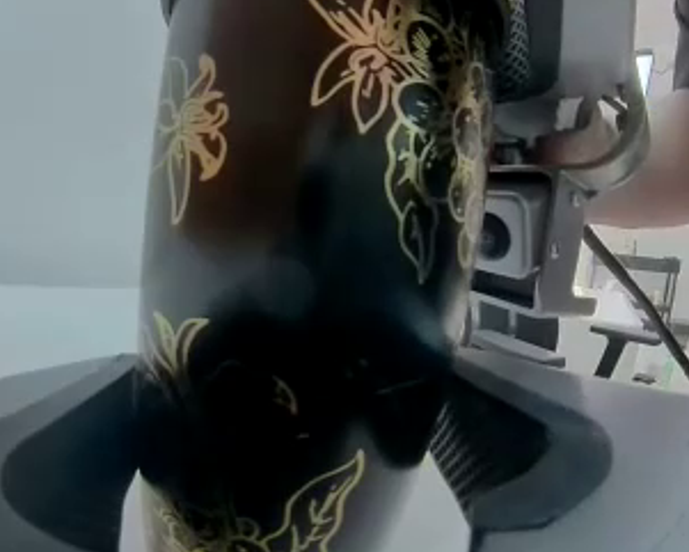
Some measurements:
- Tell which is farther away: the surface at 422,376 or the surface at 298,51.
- Farther: the surface at 422,376
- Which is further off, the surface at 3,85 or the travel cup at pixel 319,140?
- The surface at 3,85 lies farther out.
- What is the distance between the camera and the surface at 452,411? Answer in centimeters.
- 10.7 cm from the camera.
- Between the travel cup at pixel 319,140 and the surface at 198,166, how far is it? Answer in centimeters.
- Somewhere around 2.7 cm.
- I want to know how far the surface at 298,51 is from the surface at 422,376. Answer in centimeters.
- It's about 8.2 cm.
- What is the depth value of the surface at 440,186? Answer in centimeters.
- Around 7.8 cm.
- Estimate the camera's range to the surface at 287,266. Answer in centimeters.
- Maybe 7.0 cm.
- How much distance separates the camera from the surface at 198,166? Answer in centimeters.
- I'd estimate 6.7 cm.
